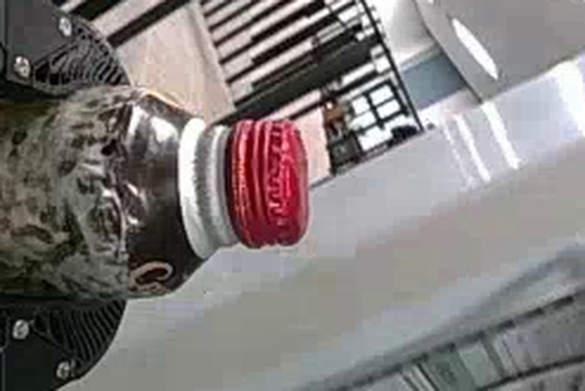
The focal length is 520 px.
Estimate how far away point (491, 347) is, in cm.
25.4
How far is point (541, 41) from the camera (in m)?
3.996
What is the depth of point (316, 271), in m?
0.198
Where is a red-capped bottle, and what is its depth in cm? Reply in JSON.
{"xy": [74, 197], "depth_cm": 12.3}
